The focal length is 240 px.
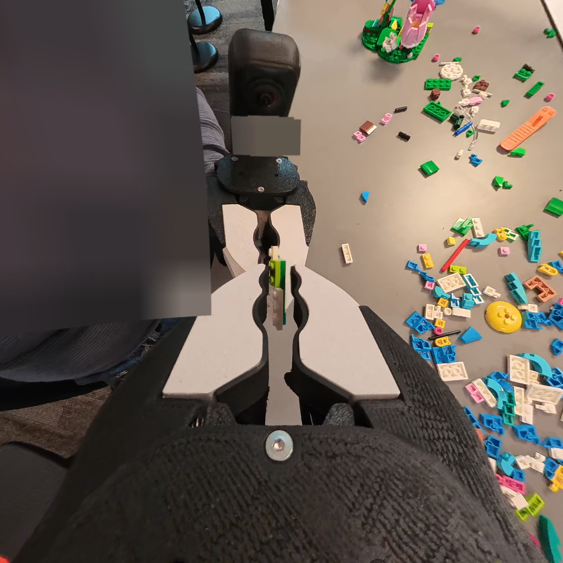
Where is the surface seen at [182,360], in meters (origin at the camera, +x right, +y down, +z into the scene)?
(-0.030, 0.024, 0.071)

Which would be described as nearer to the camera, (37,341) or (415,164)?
(37,341)

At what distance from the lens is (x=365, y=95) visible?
1.136ft

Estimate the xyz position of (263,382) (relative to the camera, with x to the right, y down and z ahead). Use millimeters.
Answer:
(-6, 32, 74)

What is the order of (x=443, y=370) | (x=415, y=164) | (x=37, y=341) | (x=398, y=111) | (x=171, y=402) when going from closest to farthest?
1. (x=171, y=402)
2. (x=443, y=370)
3. (x=37, y=341)
4. (x=415, y=164)
5. (x=398, y=111)

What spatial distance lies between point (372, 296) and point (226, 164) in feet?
0.66

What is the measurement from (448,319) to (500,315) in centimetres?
4.5

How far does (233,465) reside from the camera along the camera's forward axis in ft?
0.15

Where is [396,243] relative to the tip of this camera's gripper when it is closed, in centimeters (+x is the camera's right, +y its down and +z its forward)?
(13.6, -3.5, 13.7)

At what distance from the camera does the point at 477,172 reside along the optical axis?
0.29 m

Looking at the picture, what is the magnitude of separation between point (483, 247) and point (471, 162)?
4.47 inches

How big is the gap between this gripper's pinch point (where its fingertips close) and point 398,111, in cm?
33.4

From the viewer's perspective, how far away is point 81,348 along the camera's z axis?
0.30 meters

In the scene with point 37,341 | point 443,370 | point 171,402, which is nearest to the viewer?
point 171,402

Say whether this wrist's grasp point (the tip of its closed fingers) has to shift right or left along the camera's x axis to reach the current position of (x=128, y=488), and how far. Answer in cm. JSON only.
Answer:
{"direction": "left", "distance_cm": 2.8}

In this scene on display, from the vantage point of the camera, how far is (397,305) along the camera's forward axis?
261 millimetres

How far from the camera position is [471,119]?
308mm

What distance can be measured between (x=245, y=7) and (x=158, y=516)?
8.066 feet

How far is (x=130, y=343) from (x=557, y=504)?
18.94 inches

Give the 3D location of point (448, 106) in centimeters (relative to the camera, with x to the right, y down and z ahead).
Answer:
(22.8, -23.8, 32.1)

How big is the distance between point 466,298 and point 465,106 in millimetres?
268

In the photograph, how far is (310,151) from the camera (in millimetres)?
333

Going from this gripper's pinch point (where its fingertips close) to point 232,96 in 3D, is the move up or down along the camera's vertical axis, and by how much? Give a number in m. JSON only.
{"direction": "up", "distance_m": 0.116}

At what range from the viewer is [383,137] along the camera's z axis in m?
0.32

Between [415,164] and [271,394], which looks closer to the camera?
[271,394]

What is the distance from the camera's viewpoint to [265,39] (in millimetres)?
140

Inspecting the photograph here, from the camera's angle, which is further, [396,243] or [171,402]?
[396,243]
